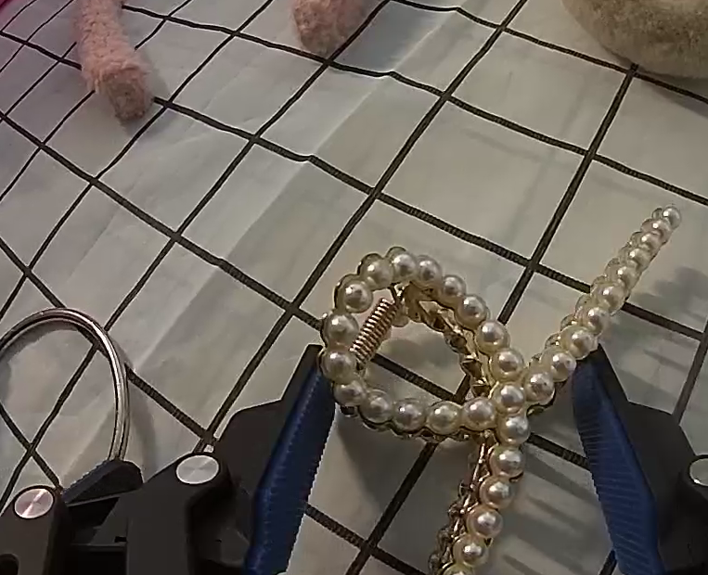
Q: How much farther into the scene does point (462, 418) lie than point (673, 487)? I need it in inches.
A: 1.4
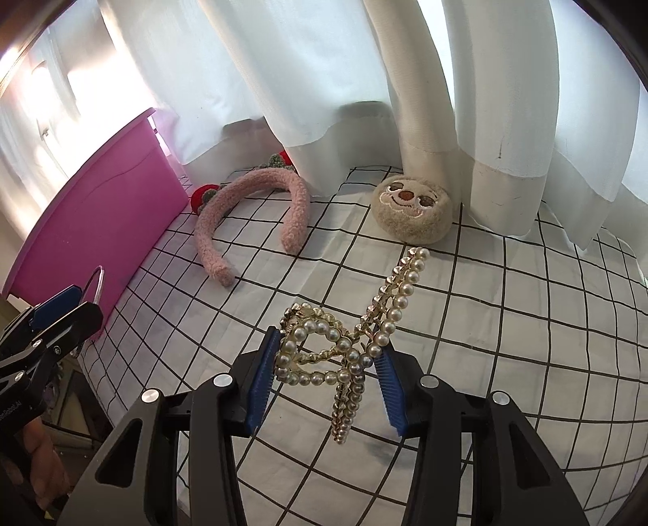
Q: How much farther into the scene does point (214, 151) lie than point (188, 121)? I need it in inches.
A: 2.8
